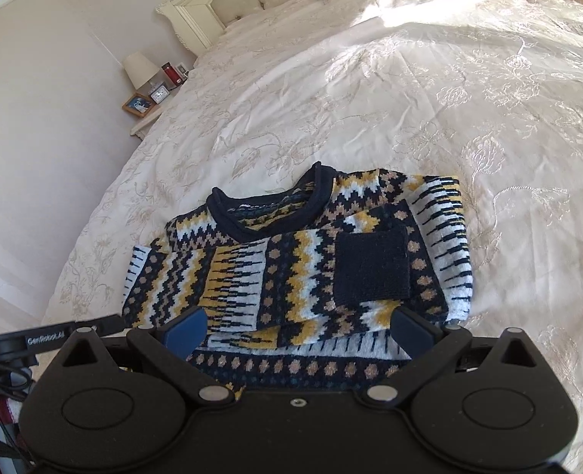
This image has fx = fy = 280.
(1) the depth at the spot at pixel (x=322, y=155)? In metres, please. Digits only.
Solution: 0.376
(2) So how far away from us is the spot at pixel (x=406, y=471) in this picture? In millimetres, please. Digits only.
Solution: 33
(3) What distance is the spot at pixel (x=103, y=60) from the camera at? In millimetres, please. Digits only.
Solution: 1365
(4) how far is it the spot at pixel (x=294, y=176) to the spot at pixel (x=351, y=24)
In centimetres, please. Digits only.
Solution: 72.5
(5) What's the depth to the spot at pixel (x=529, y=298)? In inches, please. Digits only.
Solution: 6.5
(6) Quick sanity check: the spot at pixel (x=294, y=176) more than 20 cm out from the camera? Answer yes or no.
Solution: yes
